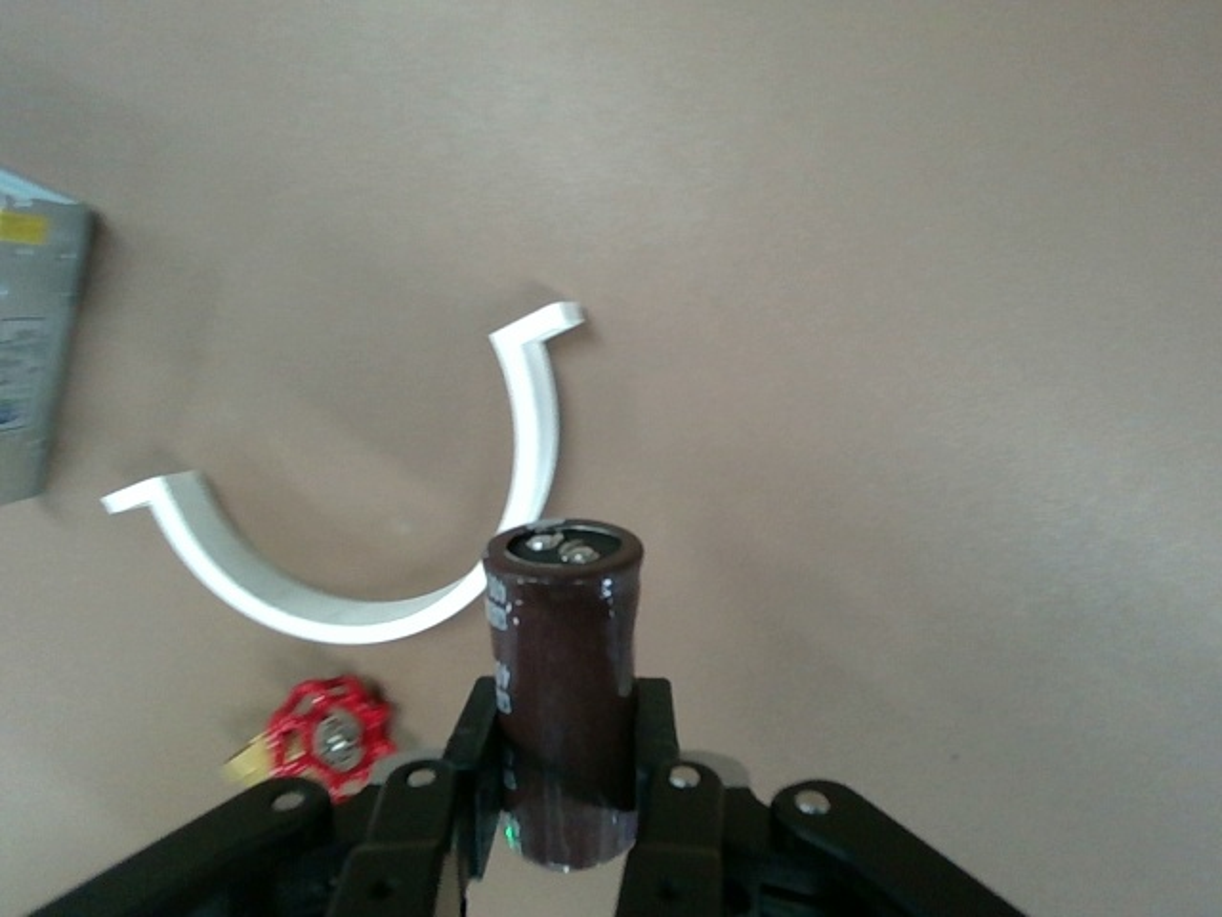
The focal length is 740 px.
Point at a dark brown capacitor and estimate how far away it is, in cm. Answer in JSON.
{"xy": [560, 690], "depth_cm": 13.2}
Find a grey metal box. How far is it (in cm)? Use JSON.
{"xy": [39, 335], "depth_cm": 28.8}
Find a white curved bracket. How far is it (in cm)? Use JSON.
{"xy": [354, 619], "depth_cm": 28.8}
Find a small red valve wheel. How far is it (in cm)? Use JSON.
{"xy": [327, 730], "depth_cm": 28.3}
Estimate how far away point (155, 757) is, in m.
0.34
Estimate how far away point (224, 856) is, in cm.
9.7
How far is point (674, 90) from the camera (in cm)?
24.5
